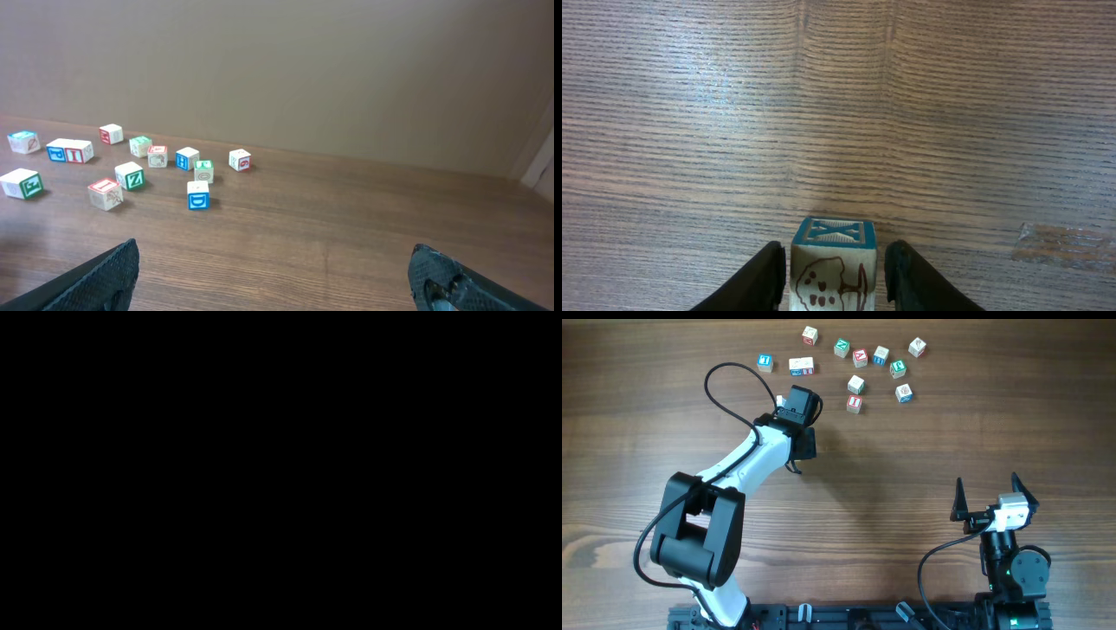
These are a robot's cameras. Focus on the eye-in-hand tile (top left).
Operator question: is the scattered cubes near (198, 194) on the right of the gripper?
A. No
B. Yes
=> A
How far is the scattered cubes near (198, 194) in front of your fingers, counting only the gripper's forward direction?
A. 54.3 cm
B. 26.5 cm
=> B
